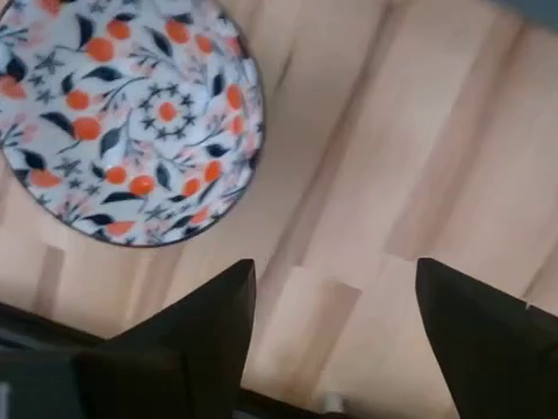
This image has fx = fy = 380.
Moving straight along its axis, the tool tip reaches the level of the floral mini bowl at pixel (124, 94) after 10.5 cm.
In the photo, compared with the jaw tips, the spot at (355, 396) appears lower.
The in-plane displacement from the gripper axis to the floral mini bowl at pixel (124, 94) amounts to 10.4 cm left and 4.7 cm up.
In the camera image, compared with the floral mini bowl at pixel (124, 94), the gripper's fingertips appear lower.
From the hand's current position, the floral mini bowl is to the left.
